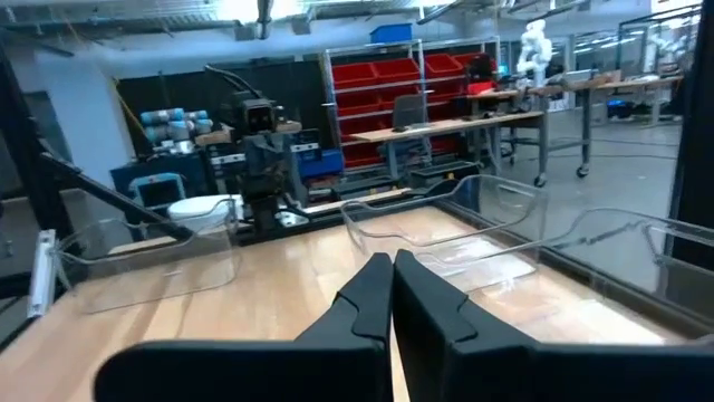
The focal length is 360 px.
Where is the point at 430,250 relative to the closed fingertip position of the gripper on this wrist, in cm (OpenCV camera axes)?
(10.7, 6.0, 49.1)

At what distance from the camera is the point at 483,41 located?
185.28 inches

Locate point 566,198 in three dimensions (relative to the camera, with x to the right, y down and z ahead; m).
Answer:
(1.754, -0.041, 3.043)

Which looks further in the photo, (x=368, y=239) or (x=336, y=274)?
(x=336, y=274)

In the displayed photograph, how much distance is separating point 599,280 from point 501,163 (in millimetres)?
3926

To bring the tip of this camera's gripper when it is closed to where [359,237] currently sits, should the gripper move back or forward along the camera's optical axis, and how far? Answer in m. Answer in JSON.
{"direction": "forward", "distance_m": 0.337}

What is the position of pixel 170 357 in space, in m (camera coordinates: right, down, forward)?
(-0.018, 0.015, 0.034)

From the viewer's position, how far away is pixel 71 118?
4057mm

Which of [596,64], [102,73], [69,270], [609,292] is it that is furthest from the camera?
[596,64]

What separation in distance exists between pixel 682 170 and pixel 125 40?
5.220 m

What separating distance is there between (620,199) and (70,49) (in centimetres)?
579.7

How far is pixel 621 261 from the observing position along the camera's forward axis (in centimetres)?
42.7

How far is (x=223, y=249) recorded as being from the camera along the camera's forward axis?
58.7cm

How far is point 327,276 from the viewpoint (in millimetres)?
561

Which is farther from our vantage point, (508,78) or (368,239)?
(508,78)

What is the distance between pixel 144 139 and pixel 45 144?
2659 mm

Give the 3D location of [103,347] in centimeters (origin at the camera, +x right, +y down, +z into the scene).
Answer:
(-32.1, 18.2, 45.0)

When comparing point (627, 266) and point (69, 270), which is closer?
point (627, 266)

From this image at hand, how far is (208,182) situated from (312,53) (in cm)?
273.9

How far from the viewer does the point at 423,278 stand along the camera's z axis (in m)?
0.085

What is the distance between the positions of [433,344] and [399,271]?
2.5 cm

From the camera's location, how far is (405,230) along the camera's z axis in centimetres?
70.0

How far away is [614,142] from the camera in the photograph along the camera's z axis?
165.92 inches

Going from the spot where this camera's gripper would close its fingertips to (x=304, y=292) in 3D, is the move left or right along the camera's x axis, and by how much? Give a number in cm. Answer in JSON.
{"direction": "left", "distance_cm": 8.9}

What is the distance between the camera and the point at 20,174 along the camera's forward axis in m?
0.584

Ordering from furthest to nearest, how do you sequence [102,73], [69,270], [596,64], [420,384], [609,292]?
1. [596,64]
2. [102,73]
3. [69,270]
4. [609,292]
5. [420,384]

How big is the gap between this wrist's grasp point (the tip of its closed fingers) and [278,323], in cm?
38.4
